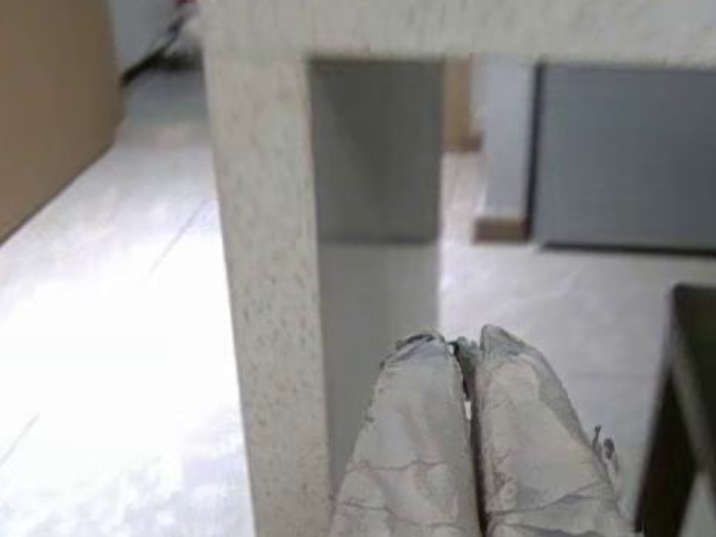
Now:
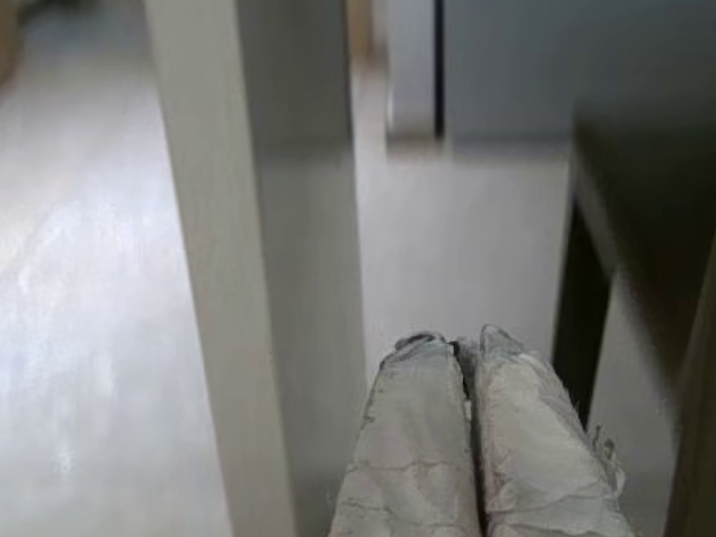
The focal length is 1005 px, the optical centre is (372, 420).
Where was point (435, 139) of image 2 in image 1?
[525, 232]
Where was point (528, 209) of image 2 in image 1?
[619, 310]
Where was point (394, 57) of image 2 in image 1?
[488, 150]
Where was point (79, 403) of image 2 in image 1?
[145, 493]
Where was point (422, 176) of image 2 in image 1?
[508, 267]
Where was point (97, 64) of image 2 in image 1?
[195, 133]
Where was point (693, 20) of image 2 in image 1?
out of view
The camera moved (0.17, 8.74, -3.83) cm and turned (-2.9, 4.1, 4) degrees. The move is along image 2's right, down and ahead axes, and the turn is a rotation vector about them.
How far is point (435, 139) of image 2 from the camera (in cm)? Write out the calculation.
In image 1: (525, 232)
Lens distortion: small
With the camera's turn undone = (525, 232) rotated by (2.9, -4.1, -4) degrees = (438, 173)
Parallax in y = 173 - 139 = 34 px
Pixels from centre = 173 - 420 = -247 px
Depth = (focal length × move down - pixels from centre × move ahead) / parallax = (1005 × 8.74 - (-247) × (-3.83)) / 34 = (8783.7 - 946.01) / 34 = 7837.69 / 34 = 230.5 cm
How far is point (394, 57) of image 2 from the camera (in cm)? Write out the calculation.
In image 1: (488, 150)
Lens distortion: small
With the camera's turn undone = (488, 150) rotated by (2.9, -4.1, -4) degrees = (396, 91)
Parallax in y = 91 - 57 = 34 px
Pixels from centre = 91 - 420 = -329 px
Depth = (focal length × move down - pixels from centre × move ahead) / parallax = (1005 × 8.74 - (-329) × (-3.83)) / 34 = (8783.7 - 1260.07) / 34 = 7523.63 / 34 = 221.3 cm
